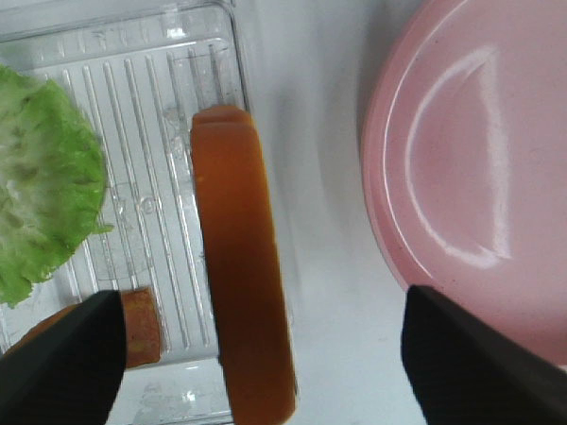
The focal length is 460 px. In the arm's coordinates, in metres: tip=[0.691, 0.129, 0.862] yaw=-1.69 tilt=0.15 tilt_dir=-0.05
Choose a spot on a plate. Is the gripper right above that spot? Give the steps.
Plate: at (465, 138)
Where the gripper would land: (262, 320)
Offset right in the image ≈ 0.104 m
Offset up in the image ≈ 0.038 m
Image right, in the arm's axes = (cos(yaw), sin(yaw)) = (cos(-1.69), sin(-1.69)) = (-0.119, -0.993)
Image up, in the arm's axes = (-sin(yaw), cos(yaw)) = (0.993, -0.119)
Move = offset right × image right + offset up × image up = 0.104 × (-0.119, -0.993) + 0.038 × (0.993, -0.119) = (0.025, -0.108) m
Goal = tip + move = (0.691, 0.129) + (0.025, -0.108) = (0.716, 0.021) m
Distance to move = √(0.025² + (-0.108)²) = 0.111 m
Lined up (within 0.02 m)? 0.111 ≥ 0.02, so no
